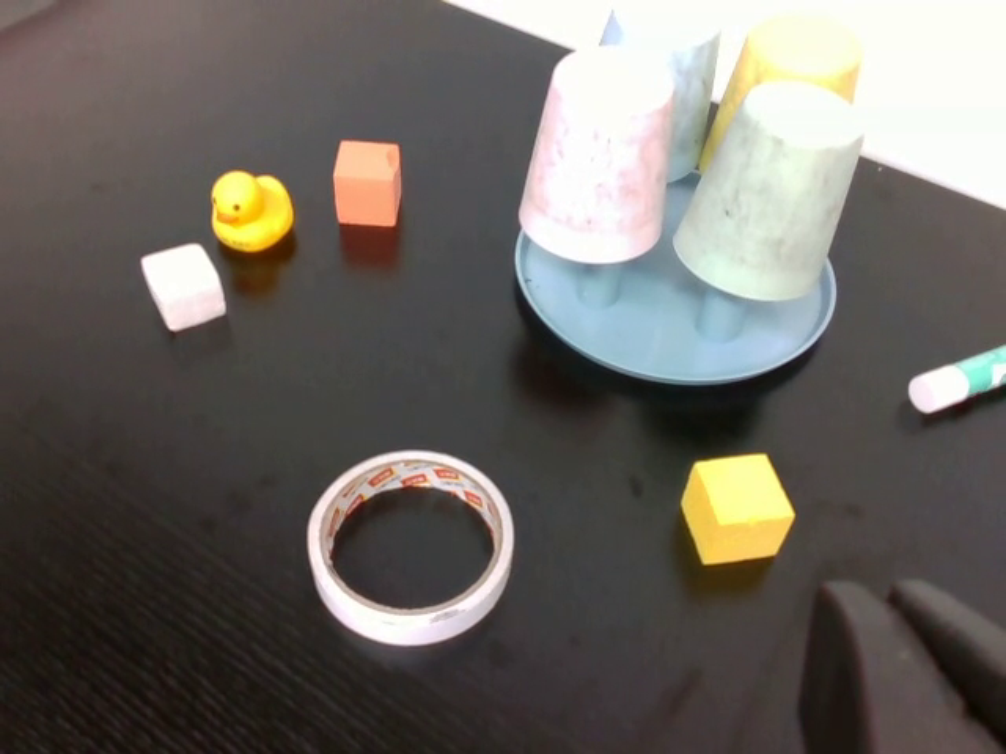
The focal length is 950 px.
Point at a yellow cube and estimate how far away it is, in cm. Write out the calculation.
Pixel: (737, 506)
Opposite edges: (683, 517), (789, 502)
Size in the image = sqrt((789 - 683)^2 + (517 - 502)^2) = 107 px
Actual size ≈ 5.0 cm
Depth = focal length * actual size / size in the image = 950 * 5.0 / 107 = 44.4 cm
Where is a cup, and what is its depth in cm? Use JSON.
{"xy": [771, 192], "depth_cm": 44.4}
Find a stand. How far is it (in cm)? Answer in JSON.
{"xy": [676, 351], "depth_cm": 53.2}
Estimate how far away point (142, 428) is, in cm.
48.2
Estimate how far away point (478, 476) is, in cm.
45.3
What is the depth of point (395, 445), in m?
0.483
